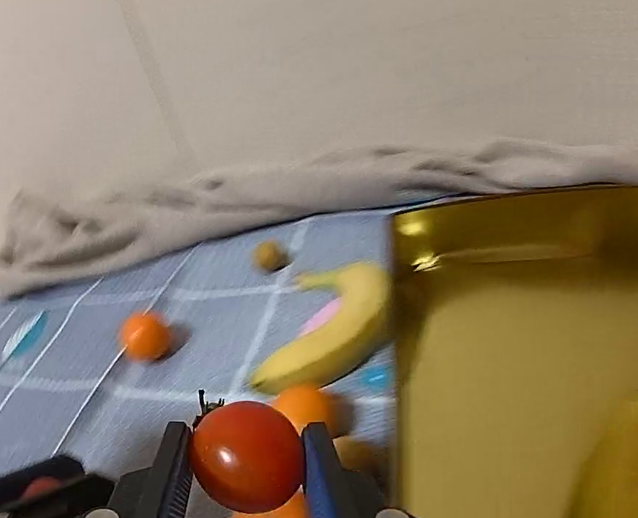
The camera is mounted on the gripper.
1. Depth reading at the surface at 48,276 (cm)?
About 41.7 centimeters
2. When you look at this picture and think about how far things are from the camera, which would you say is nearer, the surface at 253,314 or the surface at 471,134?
The surface at 253,314
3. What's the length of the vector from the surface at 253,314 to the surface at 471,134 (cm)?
About 26.8 centimeters
